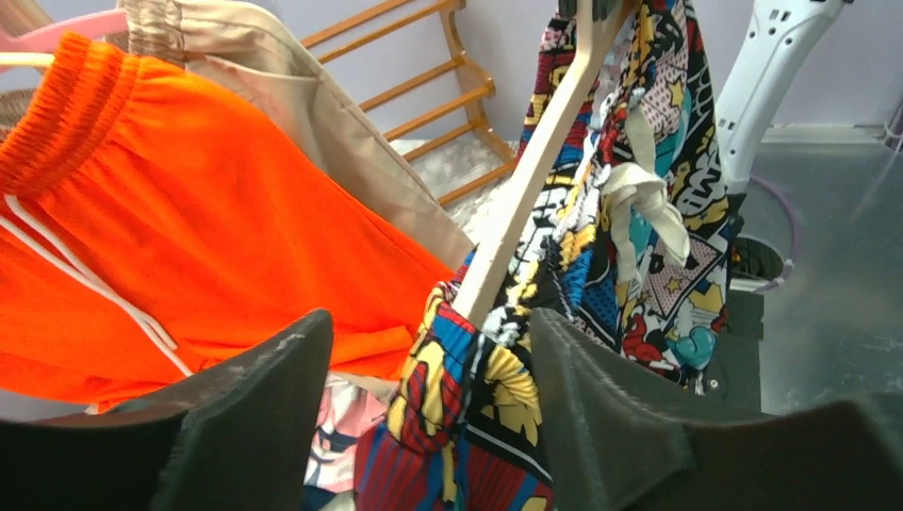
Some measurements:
Checking: how far is the fabric seen at (211,238) from my camera right now?
Its depth is about 16.7 inches.
Measure the sideways offset of the fabric seen at (211,238) from the jaws.
That's 8.6 inches left.
